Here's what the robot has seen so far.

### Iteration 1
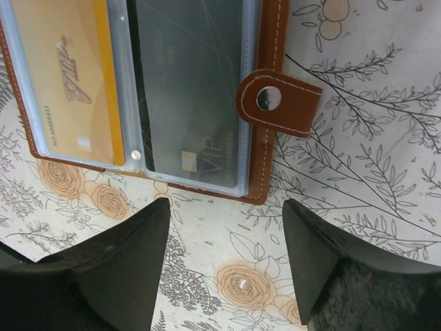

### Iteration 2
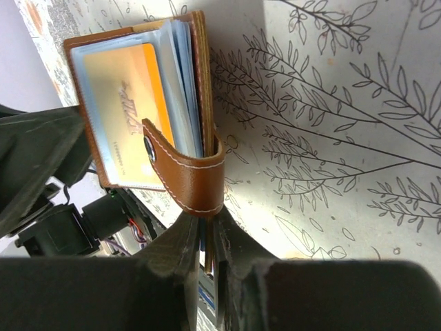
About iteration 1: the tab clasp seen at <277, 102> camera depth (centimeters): 11
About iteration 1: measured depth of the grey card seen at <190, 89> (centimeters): 14
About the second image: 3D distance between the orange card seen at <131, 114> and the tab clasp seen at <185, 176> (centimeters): 9
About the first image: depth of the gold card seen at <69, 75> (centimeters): 16
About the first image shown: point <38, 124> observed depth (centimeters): 18
